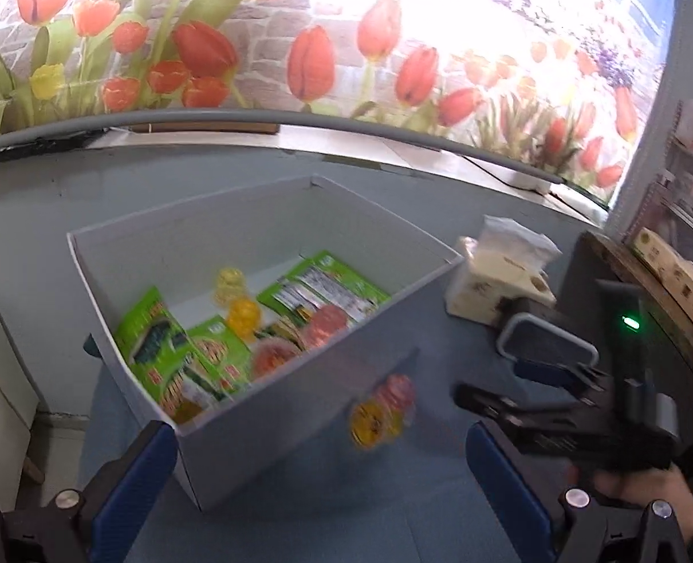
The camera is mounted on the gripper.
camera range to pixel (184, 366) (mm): 222
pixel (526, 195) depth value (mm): 621
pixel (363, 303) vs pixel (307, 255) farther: pixel (307, 255)
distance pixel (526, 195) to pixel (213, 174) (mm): 563
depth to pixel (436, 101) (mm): 449
